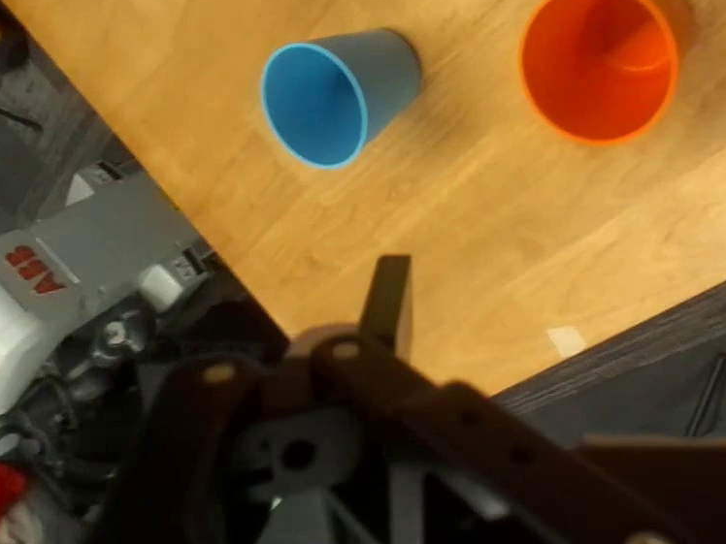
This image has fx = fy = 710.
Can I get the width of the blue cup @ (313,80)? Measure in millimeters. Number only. 99
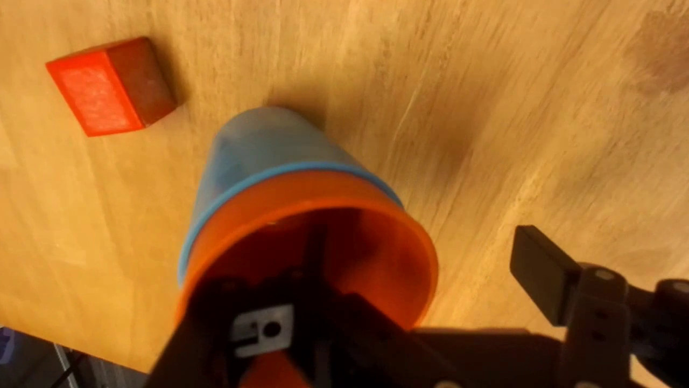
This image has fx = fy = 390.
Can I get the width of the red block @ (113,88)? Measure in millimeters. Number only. 44
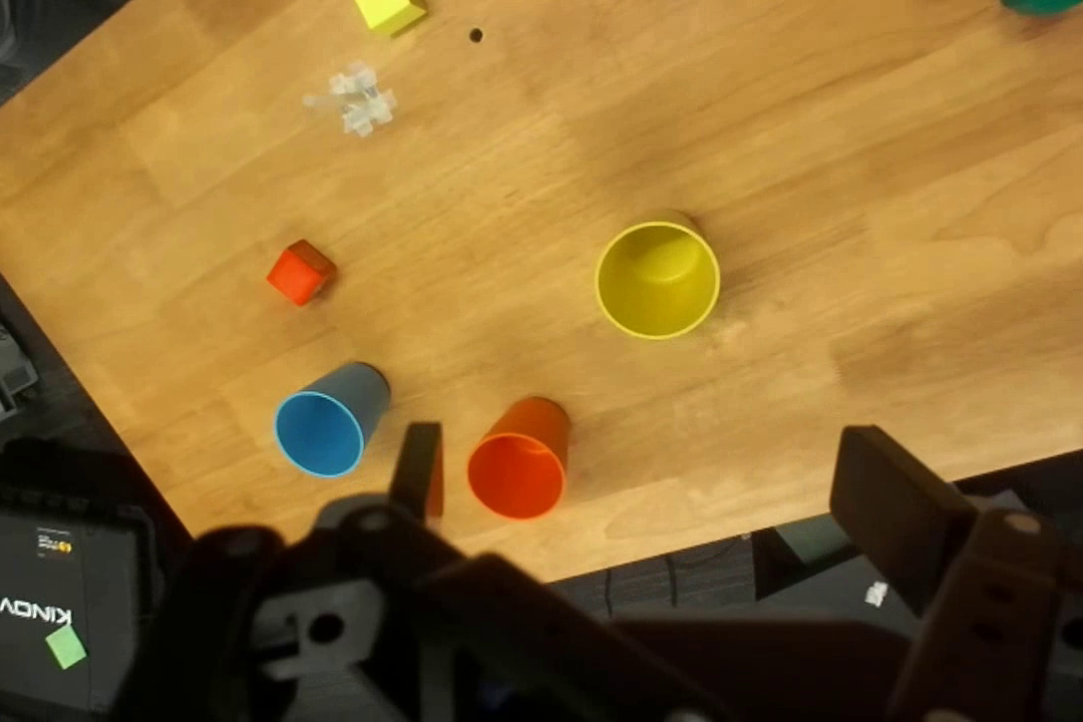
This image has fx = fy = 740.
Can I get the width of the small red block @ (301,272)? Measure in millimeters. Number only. 40
